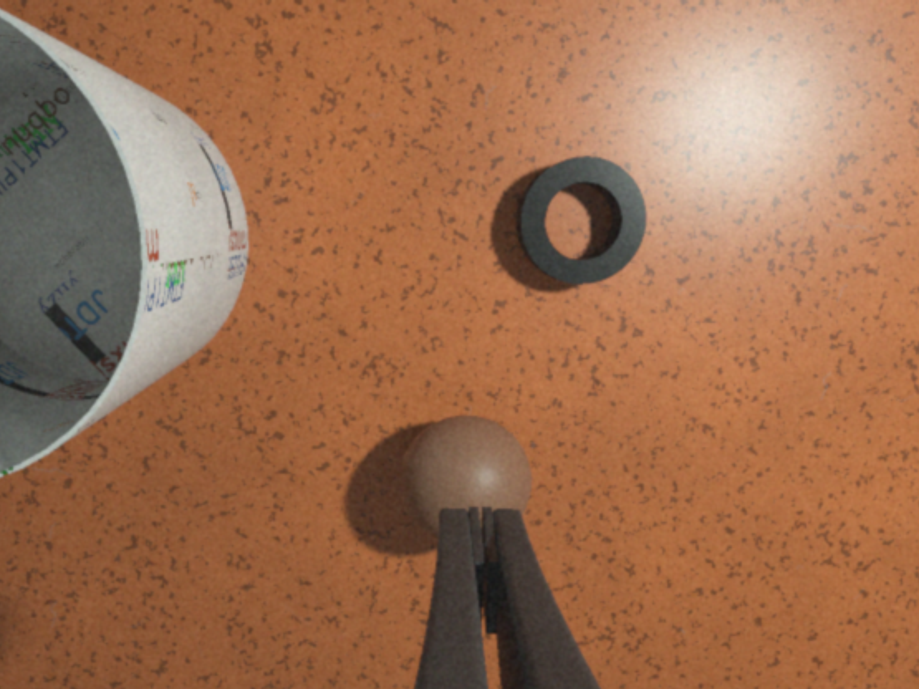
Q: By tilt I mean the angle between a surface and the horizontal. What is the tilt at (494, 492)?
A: About 22°.
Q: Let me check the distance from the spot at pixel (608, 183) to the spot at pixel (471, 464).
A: About 5.1 inches.
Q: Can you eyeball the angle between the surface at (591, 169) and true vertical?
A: About 90°.
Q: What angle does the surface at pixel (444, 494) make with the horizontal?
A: About 22°.
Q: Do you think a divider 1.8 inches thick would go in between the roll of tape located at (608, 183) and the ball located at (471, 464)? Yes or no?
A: Yes.
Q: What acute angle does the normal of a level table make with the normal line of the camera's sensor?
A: About 9°.
